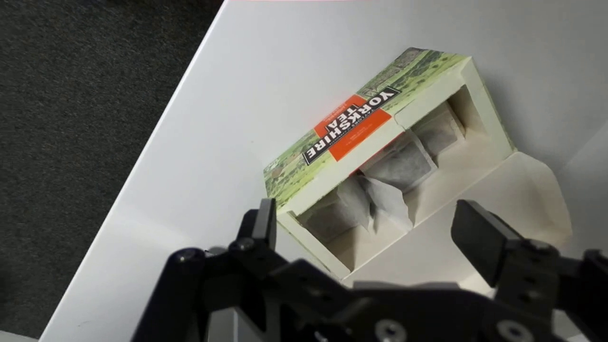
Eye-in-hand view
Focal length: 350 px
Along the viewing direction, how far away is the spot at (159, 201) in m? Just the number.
0.442

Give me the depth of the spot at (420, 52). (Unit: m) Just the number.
0.392

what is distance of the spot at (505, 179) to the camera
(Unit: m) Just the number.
0.384

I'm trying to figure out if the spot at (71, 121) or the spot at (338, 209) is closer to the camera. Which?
spot at (338, 209)

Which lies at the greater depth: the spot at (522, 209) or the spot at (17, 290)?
spot at (17, 290)

